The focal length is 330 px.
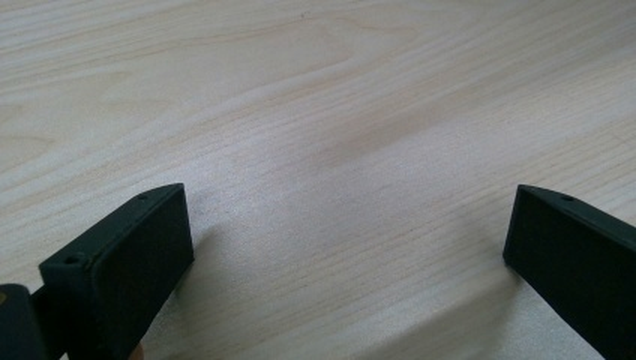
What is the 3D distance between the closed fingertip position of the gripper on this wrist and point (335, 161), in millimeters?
15

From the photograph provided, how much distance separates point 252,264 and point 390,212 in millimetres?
47

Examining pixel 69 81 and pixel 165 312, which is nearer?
pixel 165 312

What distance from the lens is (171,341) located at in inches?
3.61

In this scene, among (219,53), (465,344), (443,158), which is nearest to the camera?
(465,344)

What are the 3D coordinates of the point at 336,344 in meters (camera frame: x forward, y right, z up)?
(0.091, 0.005, -0.046)

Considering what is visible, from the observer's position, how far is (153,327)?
0.305 ft

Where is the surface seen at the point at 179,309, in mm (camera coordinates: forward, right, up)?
(95, -41, -38)

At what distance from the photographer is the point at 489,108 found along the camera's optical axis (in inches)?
4.90

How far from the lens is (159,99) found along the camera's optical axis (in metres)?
0.127

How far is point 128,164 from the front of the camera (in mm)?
115

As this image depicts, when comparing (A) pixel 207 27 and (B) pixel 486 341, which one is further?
(A) pixel 207 27

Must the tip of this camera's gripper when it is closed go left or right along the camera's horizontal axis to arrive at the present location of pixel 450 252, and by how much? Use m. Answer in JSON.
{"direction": "right", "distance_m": 0.032}

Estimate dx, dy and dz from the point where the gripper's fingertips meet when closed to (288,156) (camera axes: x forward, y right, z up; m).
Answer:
(0.003, -0.020, 0.016)

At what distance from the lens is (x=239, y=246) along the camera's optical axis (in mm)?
103

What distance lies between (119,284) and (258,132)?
0.071 m

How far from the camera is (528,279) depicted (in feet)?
0.267

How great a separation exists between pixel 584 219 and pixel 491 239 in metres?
0.041

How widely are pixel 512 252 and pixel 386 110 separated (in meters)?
0.064

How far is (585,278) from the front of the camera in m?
0.064

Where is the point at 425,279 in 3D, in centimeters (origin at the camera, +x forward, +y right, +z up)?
(9.8, 3.2, -3.0)

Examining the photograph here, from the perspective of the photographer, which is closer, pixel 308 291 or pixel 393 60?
pixel 308 291

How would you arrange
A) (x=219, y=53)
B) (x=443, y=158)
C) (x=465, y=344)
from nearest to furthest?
(x=465, y=344) → (x=443, y=158) → (x=219, y=53)

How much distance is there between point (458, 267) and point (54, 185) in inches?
5.41

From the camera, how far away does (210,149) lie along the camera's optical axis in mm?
118

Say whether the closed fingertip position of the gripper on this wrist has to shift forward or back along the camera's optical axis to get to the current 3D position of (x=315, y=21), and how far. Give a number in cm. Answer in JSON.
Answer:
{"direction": "forward", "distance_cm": 3.1}

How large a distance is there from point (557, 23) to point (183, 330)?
0.625ft
